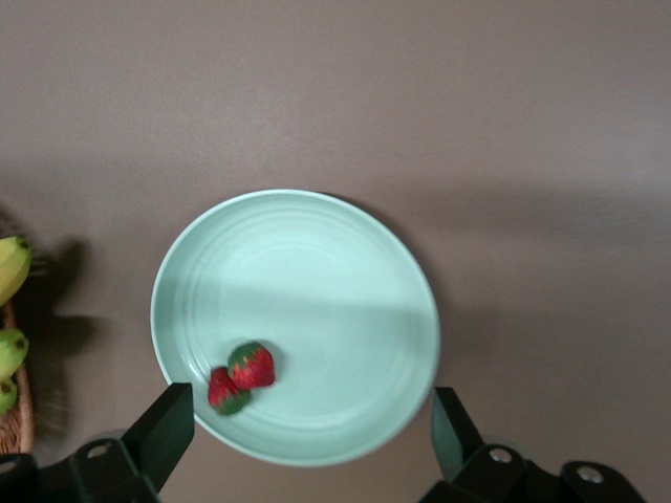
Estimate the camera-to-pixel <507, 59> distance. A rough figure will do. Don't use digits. twenty-five centimetres
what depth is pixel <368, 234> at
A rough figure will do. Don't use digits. twenty-six centimetres
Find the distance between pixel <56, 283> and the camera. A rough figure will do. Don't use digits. thirty-two centimetres
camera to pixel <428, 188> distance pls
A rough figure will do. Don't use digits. twenty-seven centimetres
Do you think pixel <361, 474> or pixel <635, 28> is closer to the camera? pixel <635, 28>
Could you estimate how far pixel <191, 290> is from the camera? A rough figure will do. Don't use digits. twenty-nine centimetres
